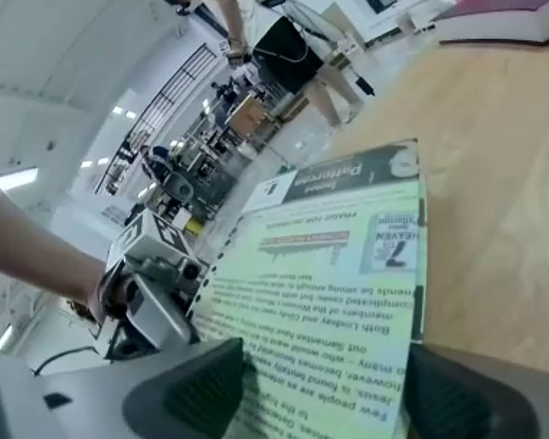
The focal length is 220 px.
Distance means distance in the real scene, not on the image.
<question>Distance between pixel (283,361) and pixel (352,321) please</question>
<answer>4 cm</answer>
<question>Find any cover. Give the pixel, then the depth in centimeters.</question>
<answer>(327,304), 9 cm</answer>
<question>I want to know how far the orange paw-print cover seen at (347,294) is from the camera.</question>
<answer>I can't answer that: there isn't an orange paw-print cover in the photo.</answer>
